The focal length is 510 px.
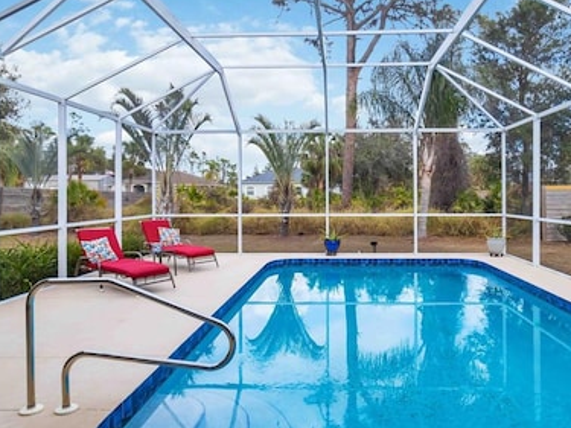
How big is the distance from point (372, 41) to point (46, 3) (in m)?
9.10

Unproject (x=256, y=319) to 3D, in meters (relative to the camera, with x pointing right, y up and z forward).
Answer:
(-0.35, -1.34, 6.55)

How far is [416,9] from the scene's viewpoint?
39.6ft

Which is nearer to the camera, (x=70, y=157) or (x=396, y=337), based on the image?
(x=396, y=337)

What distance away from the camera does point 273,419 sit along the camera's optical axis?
367cm

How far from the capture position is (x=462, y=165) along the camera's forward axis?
41.9ft

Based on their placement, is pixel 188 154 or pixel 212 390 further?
pixel 188 154

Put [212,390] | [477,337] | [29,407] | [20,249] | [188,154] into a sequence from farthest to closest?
[188,154], [20,249], [477,337], [212,390], [29,407]

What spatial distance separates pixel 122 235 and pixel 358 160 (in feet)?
21.9

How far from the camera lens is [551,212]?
890 cm

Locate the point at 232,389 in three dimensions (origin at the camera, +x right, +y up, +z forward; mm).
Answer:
(-427, -1443, 4252)

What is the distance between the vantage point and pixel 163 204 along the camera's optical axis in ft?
38.2

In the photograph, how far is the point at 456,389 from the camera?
13.5ft

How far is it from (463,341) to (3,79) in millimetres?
6189

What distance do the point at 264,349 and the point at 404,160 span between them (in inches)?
377

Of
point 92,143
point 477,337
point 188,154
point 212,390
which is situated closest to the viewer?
point 212,390

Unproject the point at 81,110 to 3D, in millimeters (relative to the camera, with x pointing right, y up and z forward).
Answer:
(-3197, 1641, 8283)

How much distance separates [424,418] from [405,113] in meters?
10.9

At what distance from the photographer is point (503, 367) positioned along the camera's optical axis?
459 cm

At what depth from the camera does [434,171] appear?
519 inches

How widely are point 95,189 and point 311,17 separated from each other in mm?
6677

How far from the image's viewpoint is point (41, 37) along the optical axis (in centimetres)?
577

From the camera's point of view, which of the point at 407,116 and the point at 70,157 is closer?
the point at 70,157
